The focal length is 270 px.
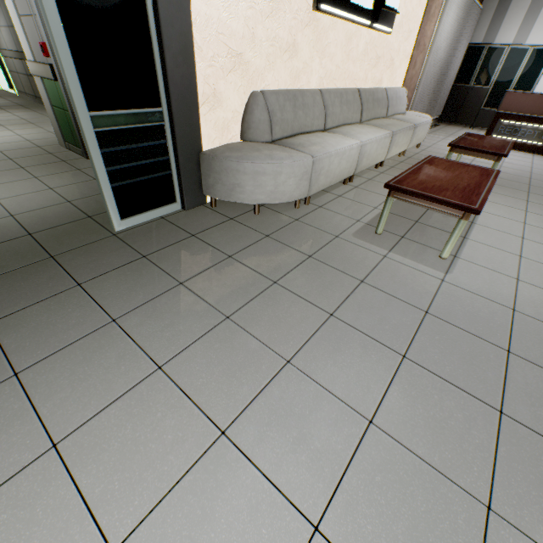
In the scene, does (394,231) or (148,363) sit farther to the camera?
(394,231)

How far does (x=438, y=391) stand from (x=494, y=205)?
3473 mm

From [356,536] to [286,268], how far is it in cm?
163

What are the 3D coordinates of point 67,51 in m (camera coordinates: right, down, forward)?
(-1.34, -1.44, 1.78)

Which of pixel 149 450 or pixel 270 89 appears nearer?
pixel 149 450

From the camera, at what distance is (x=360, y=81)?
4699 mm

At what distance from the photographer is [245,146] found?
283cm

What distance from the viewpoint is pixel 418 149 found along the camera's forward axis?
243 inches

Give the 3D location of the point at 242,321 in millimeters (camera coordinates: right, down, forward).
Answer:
(-191, 329, 1771)

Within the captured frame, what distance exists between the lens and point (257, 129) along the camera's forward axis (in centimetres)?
301

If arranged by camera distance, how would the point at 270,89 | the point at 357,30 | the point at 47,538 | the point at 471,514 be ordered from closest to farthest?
the point at 47,538 → the point at 471,514 → the point at 270,89 → the point at 357,30

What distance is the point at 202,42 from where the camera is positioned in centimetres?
238

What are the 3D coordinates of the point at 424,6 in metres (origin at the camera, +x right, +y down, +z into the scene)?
(3.03, -5.24, 5.36)

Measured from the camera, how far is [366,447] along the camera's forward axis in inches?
48.4

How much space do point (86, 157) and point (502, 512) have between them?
5.50 m

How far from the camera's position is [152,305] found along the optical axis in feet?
6.03

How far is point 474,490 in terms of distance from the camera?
1128 mm

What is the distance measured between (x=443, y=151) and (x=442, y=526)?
716 cm

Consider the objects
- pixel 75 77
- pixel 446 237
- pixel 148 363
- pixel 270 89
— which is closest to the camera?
pixel 148 363

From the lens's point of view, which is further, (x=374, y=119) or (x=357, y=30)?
(x=374, y=119)

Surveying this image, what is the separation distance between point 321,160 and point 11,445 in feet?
10.4

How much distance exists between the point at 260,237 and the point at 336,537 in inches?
83.4

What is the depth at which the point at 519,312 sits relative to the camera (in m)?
2.02
